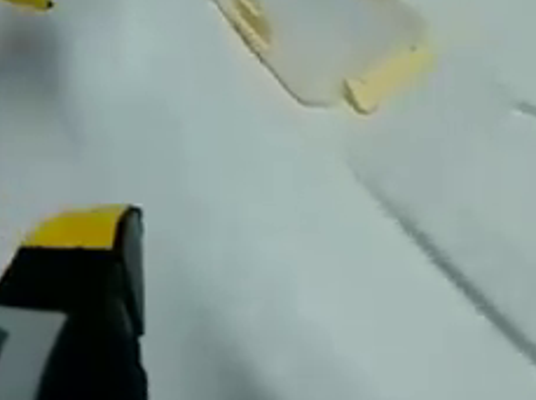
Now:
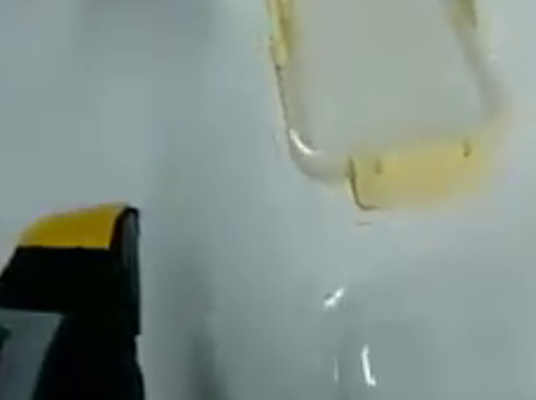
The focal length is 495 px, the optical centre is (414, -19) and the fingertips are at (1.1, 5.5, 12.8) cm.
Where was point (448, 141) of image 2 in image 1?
[399, 48]
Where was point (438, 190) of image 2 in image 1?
[406, 81]
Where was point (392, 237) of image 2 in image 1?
[384, 119]
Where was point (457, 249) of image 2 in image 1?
[437, 108]
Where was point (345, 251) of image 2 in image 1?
[364, 139]
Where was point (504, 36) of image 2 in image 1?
out of view
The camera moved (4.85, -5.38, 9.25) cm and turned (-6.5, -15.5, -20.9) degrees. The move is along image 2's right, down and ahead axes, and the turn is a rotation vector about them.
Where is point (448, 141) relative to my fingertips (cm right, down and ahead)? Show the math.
In image 1: (399, 48)
Lens distortion: small
With the camera's turn undone = (399, 48) rotated by (6.5, 15.5, 20.9) degrees = (519, 8)
Shift in y = 8 − 141 = -133 px
Pixels from centre = 8 − (-19) = 27 px
Depth = (focal length × move down − pixels from centre × move ahead) / shift = (495 × (-5.38) − 27 × 9.25) / (-133) = (-2663.1 − 249.75) / (-133) = -2912.85 / (-133) = 21.9 cm
Right of the camera ≈ 1.5 cm
Down from the camera ≈ 7.4 cm
From the fingertips = (right, down, depth) − fingertips = (1.5, 7.4, 21.9) − (1.1, 5.5, 12.8) = (0.4, 1.9, 9.1) cm
Would closing now pinch that exact spot? no
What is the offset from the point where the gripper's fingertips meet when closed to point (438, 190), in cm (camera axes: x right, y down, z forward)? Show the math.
In image 1: (406, 81)
Lens distortion: significant, but it mostly cancels in the depth
With the camera's turn undone = (406, 81) rotated by (6.5, 15.5, 20.9) degrees = (513, 41)
Shift in y = 41 − 190 = -149 px
Pixels from centre = 41 − (-19) = 60 px
Depth = (focal length × move down − pixels from centre × move ahead) / shift = (495 × (-5.38) − 60 × 9.25) / (-149) = (-2663.1 − 555) / (-149) = -3218.1 / (-149) = 21.6 cm
Right of the camera ≈ 1.1 cm
Down from the camera ≈ 9.8 cm
From the fingertips = (right, down, depth) − fingertips = (1.1, 9.8, 21.6) − (1.1, 5.5, 12.8) = (0.0, 4.3, 8.8) cm
Would closing now pinch that exact spot? no
